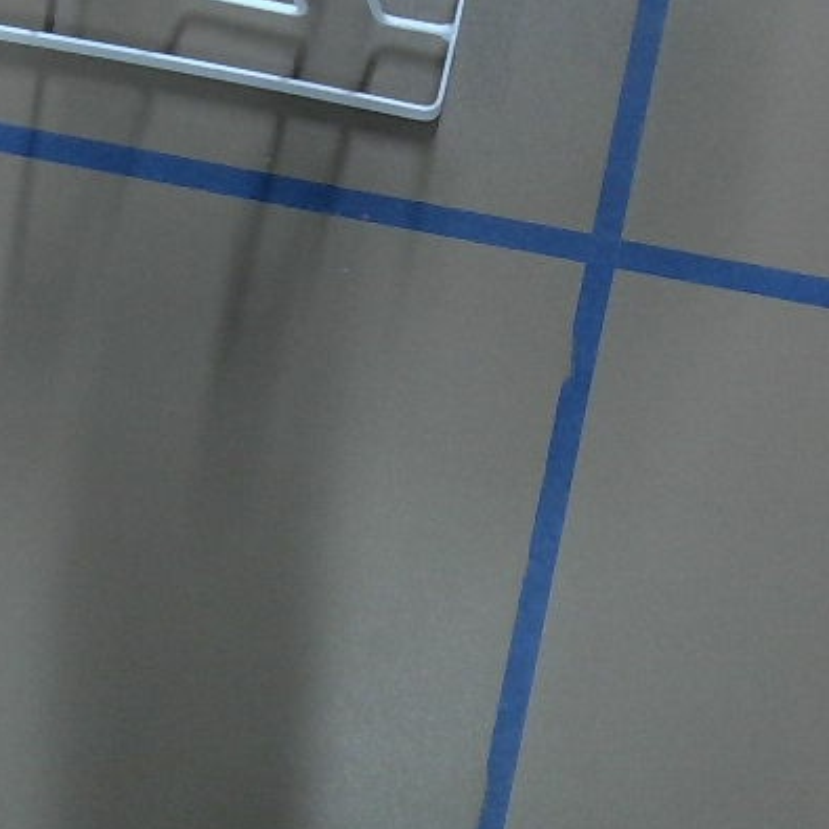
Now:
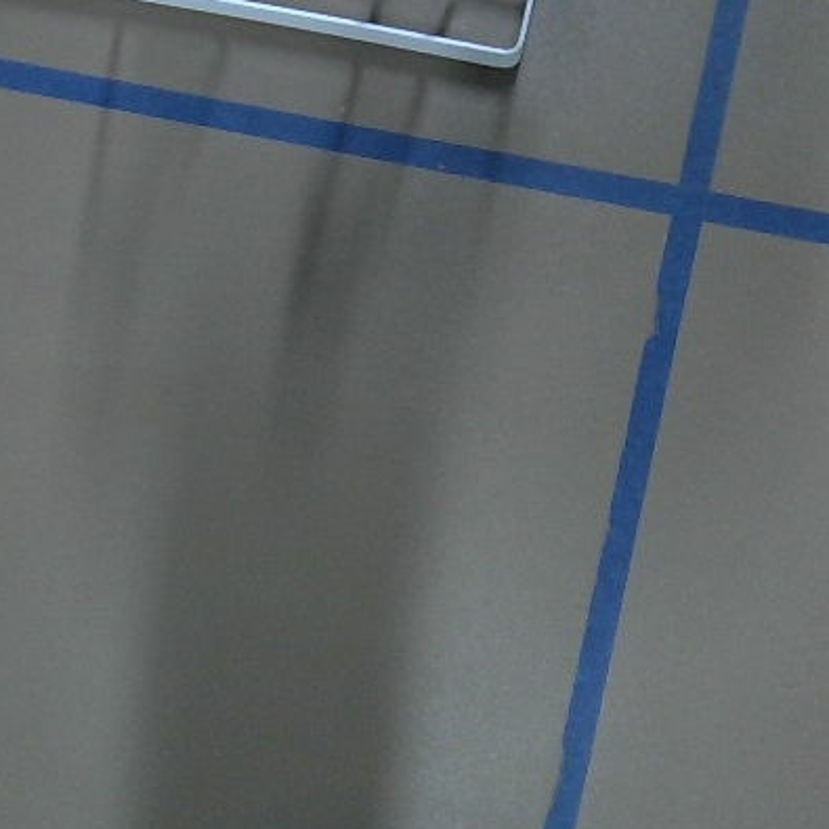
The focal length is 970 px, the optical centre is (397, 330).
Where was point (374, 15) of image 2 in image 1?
[297, 69]
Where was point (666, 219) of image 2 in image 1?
[581, 266]
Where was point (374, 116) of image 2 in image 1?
[299, 166]
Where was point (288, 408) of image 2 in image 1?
[218, 453]
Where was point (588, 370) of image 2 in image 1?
[509, 412]
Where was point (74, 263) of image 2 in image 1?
[0, 313]
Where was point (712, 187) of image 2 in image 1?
[624, 236]
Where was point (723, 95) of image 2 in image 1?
[633, 147]
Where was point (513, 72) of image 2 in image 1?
[433, 124]
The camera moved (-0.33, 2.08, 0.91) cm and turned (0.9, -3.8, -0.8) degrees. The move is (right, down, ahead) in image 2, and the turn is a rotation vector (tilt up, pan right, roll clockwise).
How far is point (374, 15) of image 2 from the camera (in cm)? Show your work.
Same point in image 1: (297, 69)
Lens distortion: small
Corrected for the turn = (297, 69) rotated by (-0.9, 3.8, 0.8) degrees = (365, 85)
Parallax in y = 85 - 15 = 70 px
Pixels from centre = 85 - 330 = -245 px
Depth = (focal length * move down - pixels from centre * move ahead) / parallax = (970 * 2.08 - (-245) * 0.91) / 70 = (2017.6 - (-222.95)) / 70 = 2240.55 / 70 = 32.0 cm
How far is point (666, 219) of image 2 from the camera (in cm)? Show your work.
Same point in image 1: (581, 266)
Lens distortion: small
Corrected for the turn = (581, 266) rotated by (-0.9, 3.8, 0.8) degrees = (649, 284)
Parallax in y = 284 - 219 = 65 px
Pixels from centre = 284 - 330 = -46 px
Depth = (focal length * move down - pixels from centre * move ahead) / parallax = (970 * 2.08 - (-46) * 0.91) / 65 = (2017.6 - (-41.86)) / 65 = 2059.46 / 65 = 31.7 cm
